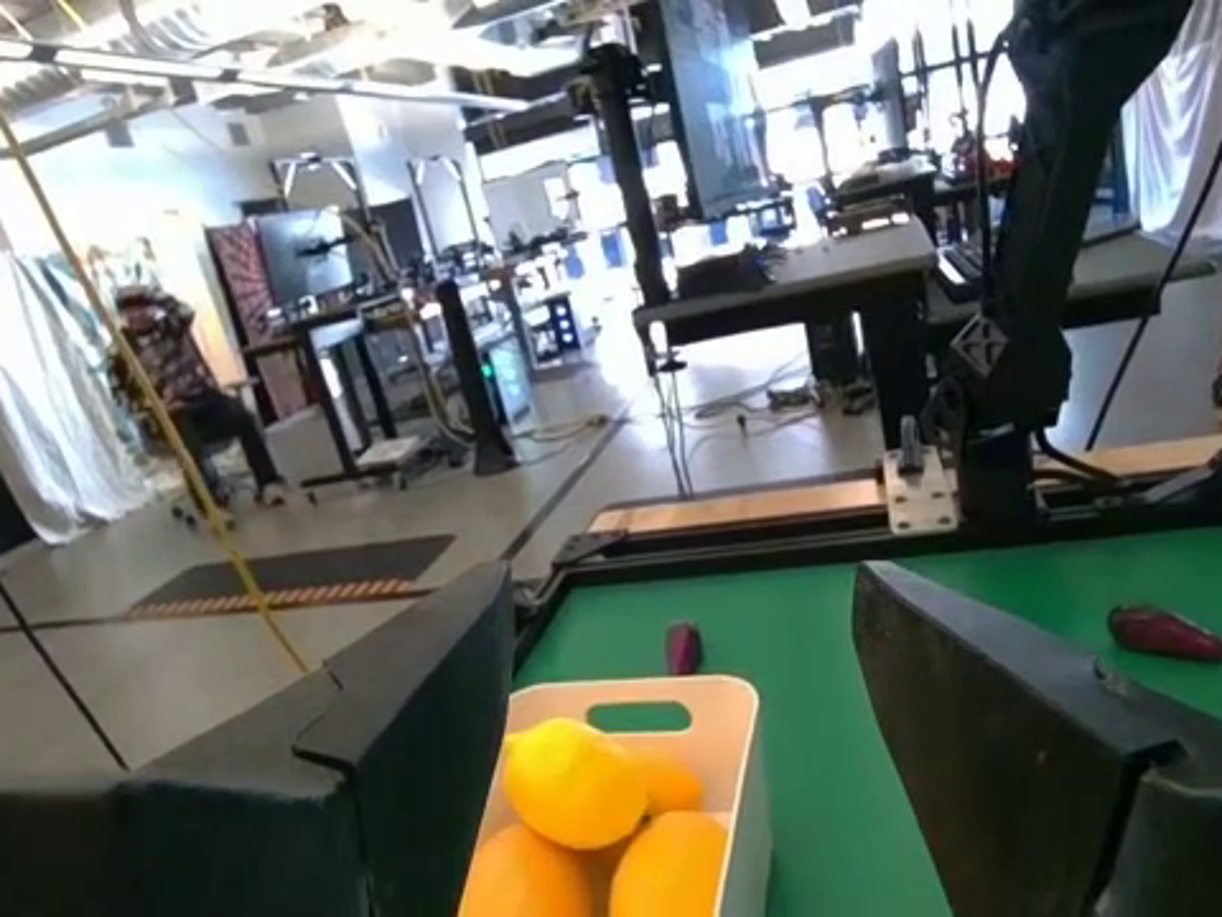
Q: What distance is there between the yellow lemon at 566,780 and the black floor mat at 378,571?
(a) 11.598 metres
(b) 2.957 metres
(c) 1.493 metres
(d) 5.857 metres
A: (b) 2.957 metres
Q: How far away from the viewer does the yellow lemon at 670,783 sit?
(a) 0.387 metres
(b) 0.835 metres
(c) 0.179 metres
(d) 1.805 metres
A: (a) 0.387 metres
